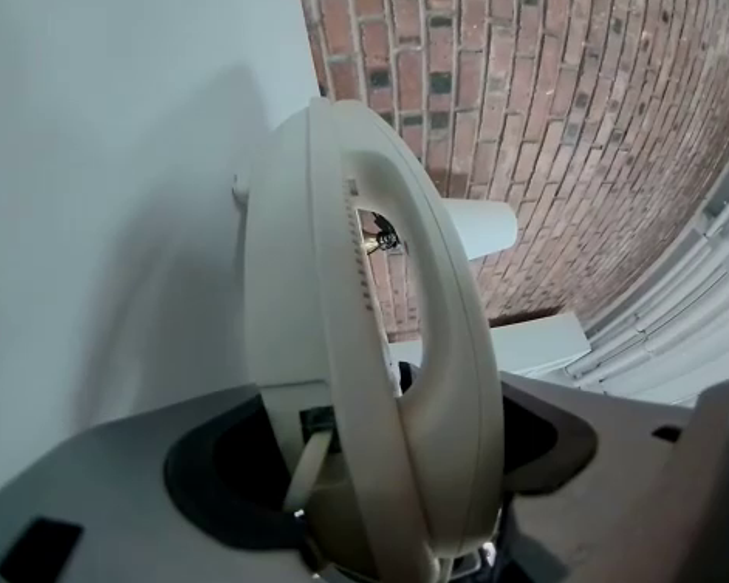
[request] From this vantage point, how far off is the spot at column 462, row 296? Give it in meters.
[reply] approximately 0.076 m
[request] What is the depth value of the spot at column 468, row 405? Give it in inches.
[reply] approximately 2.7 in
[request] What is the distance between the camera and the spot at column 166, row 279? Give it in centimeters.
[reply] approximately 8.3 cm
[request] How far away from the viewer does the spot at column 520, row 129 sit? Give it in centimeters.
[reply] approximately 37.0 cm
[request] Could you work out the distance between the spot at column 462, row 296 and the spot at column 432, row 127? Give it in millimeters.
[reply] approximately 469 mm
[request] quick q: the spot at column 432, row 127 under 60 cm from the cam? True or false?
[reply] true
